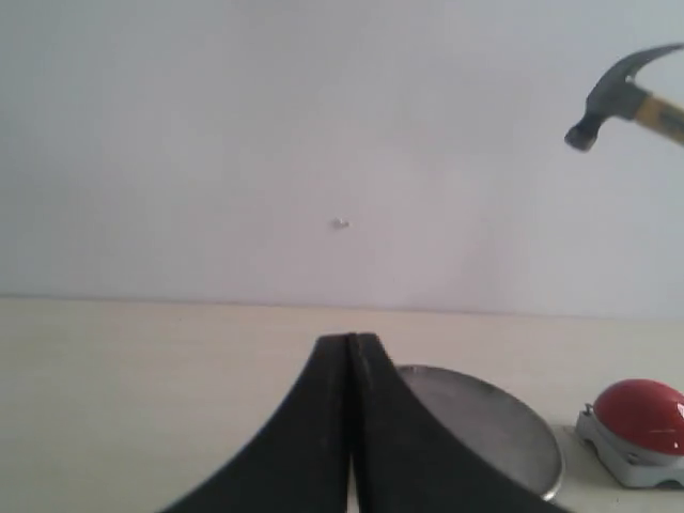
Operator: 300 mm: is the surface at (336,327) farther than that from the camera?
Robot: Yes.
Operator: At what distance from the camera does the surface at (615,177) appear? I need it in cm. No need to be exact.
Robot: I'd estimate 74 cm.
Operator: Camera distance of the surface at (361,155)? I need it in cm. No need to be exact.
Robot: Around 67 cm.
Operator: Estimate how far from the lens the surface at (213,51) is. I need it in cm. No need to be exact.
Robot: 60 cm from the camera.
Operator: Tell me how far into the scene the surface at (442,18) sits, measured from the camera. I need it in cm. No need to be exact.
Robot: Roughly 63 cm from the viewpoint.
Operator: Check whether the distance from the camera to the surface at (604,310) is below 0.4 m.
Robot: No.
